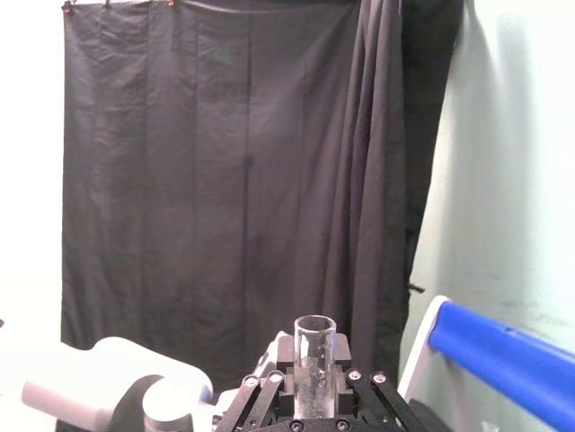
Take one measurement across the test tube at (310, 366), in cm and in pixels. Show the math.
True size ≈ 1.7 cm
Endpoints: (294, 366), (334, 366)
Size in the image = 334 - 294 = 40 px
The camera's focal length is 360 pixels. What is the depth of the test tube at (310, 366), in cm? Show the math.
Depth = focal length × true size / size in the image = 360 × 1.7 / 40 = 15.3 cm
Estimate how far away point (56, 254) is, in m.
1.432
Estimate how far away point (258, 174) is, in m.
1.249
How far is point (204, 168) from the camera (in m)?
1.272
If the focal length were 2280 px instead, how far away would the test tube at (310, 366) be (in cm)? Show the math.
Depth = focal length × true size / size in the image = 2280 × 1.7 / 40 = 96.9 cm
